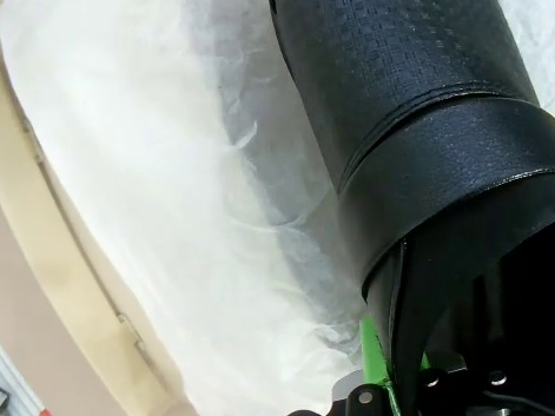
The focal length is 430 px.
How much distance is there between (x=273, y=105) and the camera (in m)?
0.159

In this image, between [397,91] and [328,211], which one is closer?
[397,91]

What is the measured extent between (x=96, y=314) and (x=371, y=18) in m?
0.310

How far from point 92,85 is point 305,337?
156mm

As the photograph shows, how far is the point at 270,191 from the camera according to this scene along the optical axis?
168 millimetres

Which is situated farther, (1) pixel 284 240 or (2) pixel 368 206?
(1) pixel 284 240

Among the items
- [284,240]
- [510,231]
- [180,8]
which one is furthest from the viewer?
[284,240]

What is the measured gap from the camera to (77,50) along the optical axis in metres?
0.186

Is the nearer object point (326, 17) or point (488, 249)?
point (488, 249)

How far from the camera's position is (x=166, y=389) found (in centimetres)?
36.1

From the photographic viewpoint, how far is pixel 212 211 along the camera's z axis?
18.5 cm

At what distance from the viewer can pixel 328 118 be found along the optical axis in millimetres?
109

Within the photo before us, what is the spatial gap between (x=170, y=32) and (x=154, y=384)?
31.0 cm

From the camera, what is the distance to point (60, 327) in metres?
0.355

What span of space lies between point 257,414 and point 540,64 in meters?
0.256

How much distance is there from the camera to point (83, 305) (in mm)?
312

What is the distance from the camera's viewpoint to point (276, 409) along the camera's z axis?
9.33 inches

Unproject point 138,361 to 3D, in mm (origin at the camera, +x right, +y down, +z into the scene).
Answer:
(-124, 132, 347)

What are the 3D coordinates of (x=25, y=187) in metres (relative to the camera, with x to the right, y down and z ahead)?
(-0.190, -0.017, 0.283)

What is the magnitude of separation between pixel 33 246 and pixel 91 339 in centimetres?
8.8

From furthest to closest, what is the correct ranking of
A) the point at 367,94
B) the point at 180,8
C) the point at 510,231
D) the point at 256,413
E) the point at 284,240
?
the point at 256,413, the point at 284,240, the point at 180,8, the point at 367,94, the point at 510,231

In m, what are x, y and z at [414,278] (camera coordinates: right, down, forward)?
(0.029, 0.015, 0.086)

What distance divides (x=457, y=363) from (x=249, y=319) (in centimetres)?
11.5
